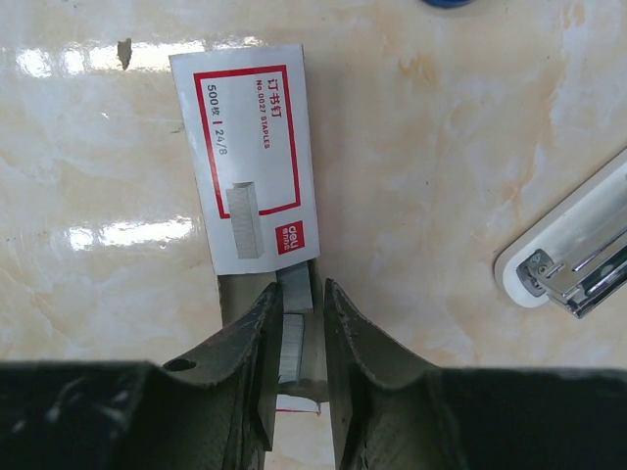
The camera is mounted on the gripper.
Q1. What's the extra depth of point (477, 355) beyond point (151, 30)?
A. 110 mm
B. 62 mm
A1. B

Q2. So how much further back is point (320, 211) than point (261, 439), then?
A. 60 mm
B. 37 mm
C. 14 mm
D. 23 mm
A2. A

Q3. Which object, point (298, 422) or point (213, 161), has more distance to the camera?
A. point (213, 161)
B. point (298, 422)
A3. B

